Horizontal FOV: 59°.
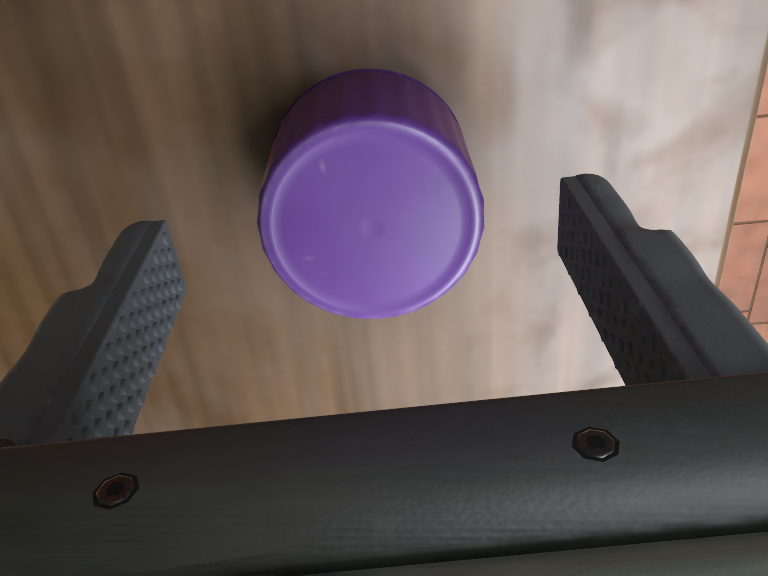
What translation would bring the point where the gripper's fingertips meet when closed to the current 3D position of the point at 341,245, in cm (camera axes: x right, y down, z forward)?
(-0.6, 0.2, 0.8)

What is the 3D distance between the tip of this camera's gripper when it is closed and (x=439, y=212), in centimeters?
1.9

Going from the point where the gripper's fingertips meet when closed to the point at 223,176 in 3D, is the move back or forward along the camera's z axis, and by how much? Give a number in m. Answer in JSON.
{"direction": "forward", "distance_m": 0.039}

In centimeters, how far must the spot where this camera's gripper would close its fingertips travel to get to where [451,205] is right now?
2.2

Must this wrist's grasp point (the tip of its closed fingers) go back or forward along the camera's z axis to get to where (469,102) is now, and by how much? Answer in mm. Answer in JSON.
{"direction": "forward", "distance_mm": 30}

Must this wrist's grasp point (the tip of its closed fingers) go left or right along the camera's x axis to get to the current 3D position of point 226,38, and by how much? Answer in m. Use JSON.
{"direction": "left", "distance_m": 0.038}

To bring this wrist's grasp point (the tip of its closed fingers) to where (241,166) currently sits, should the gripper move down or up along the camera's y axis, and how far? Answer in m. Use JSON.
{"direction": "up", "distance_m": 0.023}

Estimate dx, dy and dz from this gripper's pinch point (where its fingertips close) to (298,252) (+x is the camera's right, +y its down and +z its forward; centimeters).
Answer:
(-1.7, 0.4, 0.9)

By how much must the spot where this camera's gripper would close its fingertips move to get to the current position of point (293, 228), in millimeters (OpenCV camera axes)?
(-18, -2, 5)

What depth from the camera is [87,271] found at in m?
0.218

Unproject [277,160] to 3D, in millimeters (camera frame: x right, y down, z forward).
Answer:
(-25, -30, 160)

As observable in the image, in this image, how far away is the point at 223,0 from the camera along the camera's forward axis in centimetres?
17.7

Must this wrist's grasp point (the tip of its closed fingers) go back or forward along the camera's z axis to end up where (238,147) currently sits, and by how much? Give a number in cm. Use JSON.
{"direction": "forward", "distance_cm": 3.5}

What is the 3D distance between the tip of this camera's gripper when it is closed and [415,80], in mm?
52

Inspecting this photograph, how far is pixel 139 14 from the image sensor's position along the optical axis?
0.583ft

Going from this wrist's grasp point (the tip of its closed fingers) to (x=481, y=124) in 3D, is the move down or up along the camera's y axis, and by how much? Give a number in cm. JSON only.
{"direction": "up", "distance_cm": 3.4}

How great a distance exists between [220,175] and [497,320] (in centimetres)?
10.3

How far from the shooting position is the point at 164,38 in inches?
7.13

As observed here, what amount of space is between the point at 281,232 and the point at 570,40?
0.094 meters

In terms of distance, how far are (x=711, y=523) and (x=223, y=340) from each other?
0.193 metres
